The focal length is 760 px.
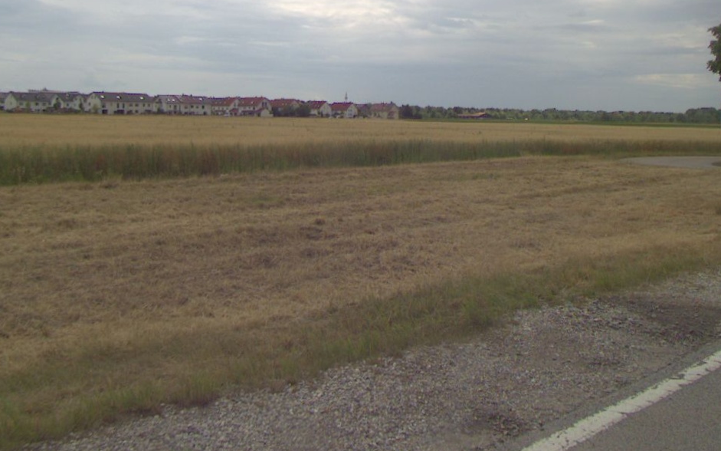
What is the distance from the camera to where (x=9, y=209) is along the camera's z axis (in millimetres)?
12647

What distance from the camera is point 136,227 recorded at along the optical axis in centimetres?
1138

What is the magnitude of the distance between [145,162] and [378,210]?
29.3 ft

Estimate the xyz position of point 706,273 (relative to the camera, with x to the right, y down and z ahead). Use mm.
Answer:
(3609, 461, 8250)

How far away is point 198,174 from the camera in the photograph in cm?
2086

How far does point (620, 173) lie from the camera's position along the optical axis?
2494 cm

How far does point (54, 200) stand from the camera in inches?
535

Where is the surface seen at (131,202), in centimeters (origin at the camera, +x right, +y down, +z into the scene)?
(-425, -42, 1394)

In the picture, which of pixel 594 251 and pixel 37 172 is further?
pixel 37 172

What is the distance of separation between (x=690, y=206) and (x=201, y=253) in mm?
11057

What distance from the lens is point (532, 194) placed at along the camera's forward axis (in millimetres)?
18099

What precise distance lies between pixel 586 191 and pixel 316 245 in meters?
10.7

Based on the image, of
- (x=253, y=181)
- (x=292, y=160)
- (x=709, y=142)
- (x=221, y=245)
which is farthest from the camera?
(x=709, y=142)

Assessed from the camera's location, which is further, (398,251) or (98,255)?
(398,251)

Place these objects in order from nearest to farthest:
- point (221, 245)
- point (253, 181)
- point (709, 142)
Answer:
1. point (221, 245)
2. point (253, 181)
3. point (709, 142)

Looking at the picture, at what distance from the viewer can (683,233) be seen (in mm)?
11876

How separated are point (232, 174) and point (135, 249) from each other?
11169 millimetres

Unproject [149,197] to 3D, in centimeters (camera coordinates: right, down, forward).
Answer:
(-410, -52, 1459)

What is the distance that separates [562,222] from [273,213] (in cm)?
498

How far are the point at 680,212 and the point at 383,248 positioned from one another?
25.6 ft

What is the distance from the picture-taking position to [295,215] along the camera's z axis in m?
13.2

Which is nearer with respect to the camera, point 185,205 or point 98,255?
point 98,255

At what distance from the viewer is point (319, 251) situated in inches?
366
